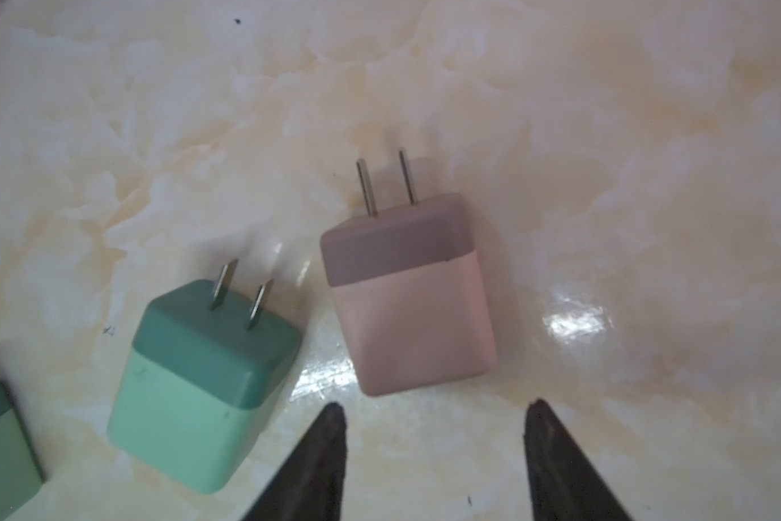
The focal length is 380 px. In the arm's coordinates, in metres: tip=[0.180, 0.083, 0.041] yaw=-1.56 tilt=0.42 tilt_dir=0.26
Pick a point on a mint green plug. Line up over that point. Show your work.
Mint green plug: pixel (215, 348)
Where the gripper would land: (445, 362)
Error right in the image ≈ -0.064 m
Error up in the image ≈ 0.013 m
Image right, in the arm's axes = (cos(yaw), sin(yaw)) = (cos(-1.56), sin(-1.56)) = (0.011, -1.000)
Image up, in the arm's axes = (-sin(yaw), cos(yaw)) = (1.000, 0.011)
Move = error right × image right + error up × image up = -0.064 × (0.011, -1.000) + 0.013 × (1.000, 0.011) = (0.012, 0.064) m
New position = tip + move = (0.180, 0.083) + (0.012, 0.064) = (0.192, 0.147) m
Distance to move = √(0.012² + 0.064²) = 0.065 m
Already lined up (within 0.02 m)? 0.065 ≥ 0.02, so no
